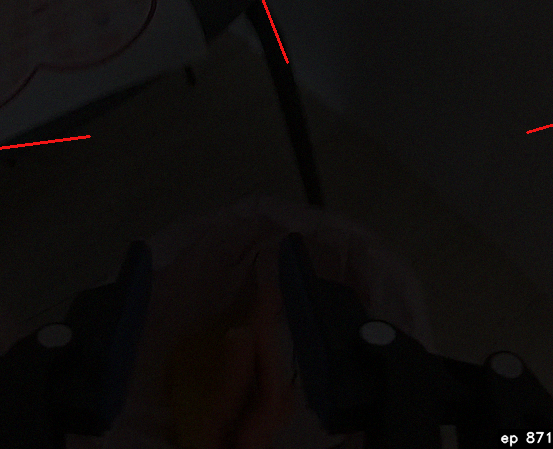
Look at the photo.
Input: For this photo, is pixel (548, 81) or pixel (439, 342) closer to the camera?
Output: pixel (548, 81)
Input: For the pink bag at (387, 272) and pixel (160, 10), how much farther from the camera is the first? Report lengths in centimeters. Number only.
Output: 10.3
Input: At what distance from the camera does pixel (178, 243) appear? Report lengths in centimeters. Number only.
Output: 37.3
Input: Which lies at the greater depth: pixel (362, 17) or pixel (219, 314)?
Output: pixel (362, 17)
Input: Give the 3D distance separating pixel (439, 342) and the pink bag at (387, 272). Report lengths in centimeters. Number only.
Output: 31.1
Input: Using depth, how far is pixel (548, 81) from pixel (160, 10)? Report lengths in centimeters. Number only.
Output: 39.4
